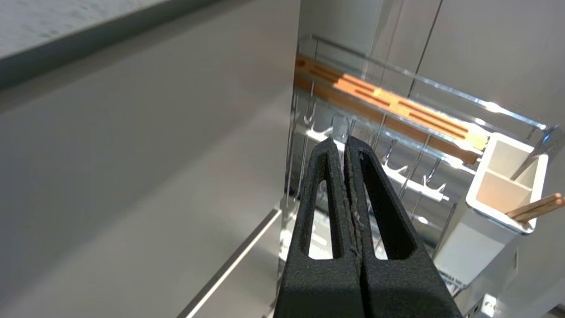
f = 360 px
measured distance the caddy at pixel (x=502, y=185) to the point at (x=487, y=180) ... 2.1 centimetres
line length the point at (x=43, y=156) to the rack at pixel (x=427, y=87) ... 66.1 centimetres
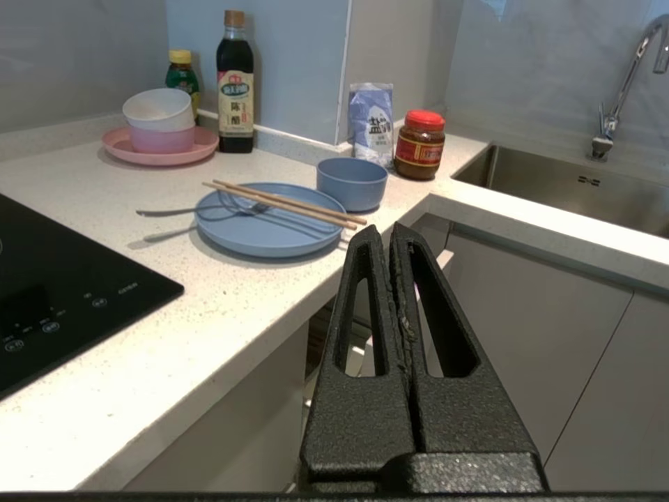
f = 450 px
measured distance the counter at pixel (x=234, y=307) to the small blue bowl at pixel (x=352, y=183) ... 28.9 centimetres
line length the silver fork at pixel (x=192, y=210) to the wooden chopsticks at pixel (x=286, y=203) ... 12.8 centimetres
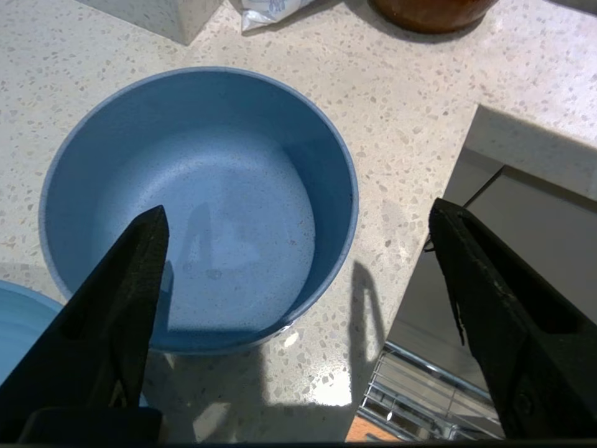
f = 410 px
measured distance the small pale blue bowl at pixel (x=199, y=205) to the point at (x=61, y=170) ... 6.9 centimetres
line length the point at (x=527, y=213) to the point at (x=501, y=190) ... 3.5 centimetres
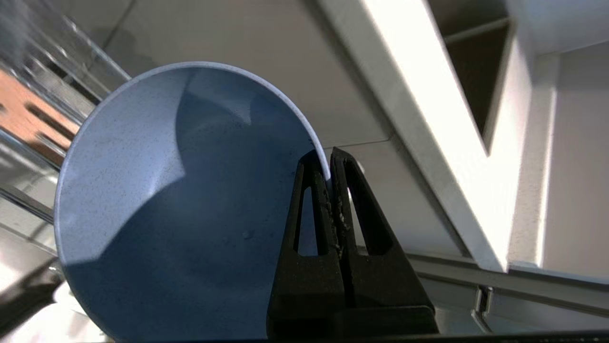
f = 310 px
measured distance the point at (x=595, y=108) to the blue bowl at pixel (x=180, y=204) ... 73.6 centimetres
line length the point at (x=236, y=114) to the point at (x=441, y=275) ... 58.5 centimetres
